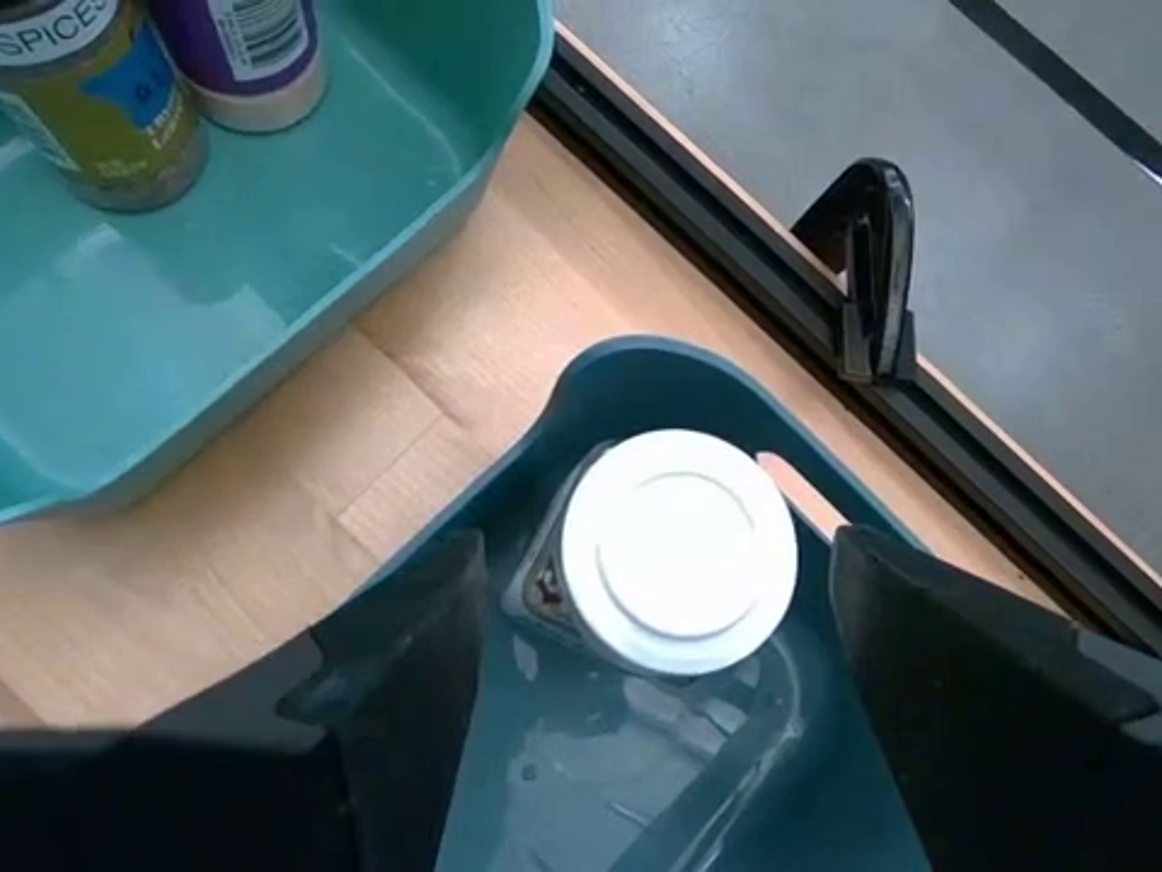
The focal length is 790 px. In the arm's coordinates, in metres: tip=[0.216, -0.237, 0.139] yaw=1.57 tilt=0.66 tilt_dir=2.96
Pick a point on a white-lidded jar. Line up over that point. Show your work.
White-lidded jar: pixel (681, 546)
Spot straight below the gripper: (610, 591)
Offset right in the picture ~ 0.013 m
Offset up in the picture ~ 0.008 m
Picture right, in the arm's axes = (cos(yaw), sin(yaw)) = (cos(1.57), sin(1.57)) = (0.001, 1.000)
Picture up, in the arm's axes = (-sin(yaw), cos(yaw)) = (-1.000, 0.001)
Move = offset right * picture right + offset up * picture up = 0.013 * (0.001, 1.000) + 0.008 * (-1.000, 0.001) = (-0.008, 0.013) m
Target = tip + move = (0.216, -0.237) + (-0.008, 0.013) = (0.208, -0.224) m
Length of the move = sqrt((-0.008)**2 + 0.013**2) = 0.015 m
Lined up before the move (within 0.02 m)? 0.015 < 0.02, so yes
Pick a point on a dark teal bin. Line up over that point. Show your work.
Dark teal bin: pixel (509, 461)
Spot straight below the gripper: (610, 591)
Offset right in the picture ~ -0.015 m
Offset up in the picture ~ 0.037 m
Picture right, in the arm's axes = (cos(yaw), sin(yaw)) = (cos(1.57), sin(1.57)) = (0.001, 1.000)
Picture up, in the arm's axes = (-sin(yaw), cos(yaw)) = (-1.000, 0.001)
Move = offset right * picture right + offset up * picture up = -0.015 * (0.001, 1.000) + 0.037 * (-1.000, 0.001) = (-0.037, -0.015) m
Target = tip + move = (0.216, -0.237) + (-0.037, -0.015) = (0.179, -0.252) m
Length of the move = sqrt((-0.037)**2 + (-0.015)**2) = 0.040 m
Lined up before the move (within 0.02 m)? 0.040 >= 0.02, so no
